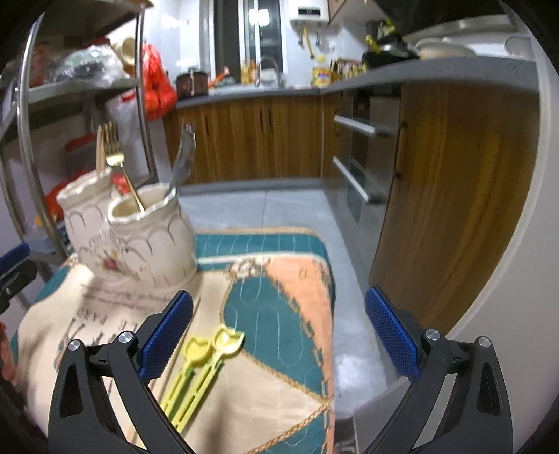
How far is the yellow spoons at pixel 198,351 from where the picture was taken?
149 millimetres.
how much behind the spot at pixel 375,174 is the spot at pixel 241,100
669 millimetres.
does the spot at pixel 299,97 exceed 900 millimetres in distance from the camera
Yes.
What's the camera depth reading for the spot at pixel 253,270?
235 millimetres.
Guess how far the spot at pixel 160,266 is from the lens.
181 millimetres.
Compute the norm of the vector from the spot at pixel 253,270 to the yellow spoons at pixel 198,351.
109 millimetres.
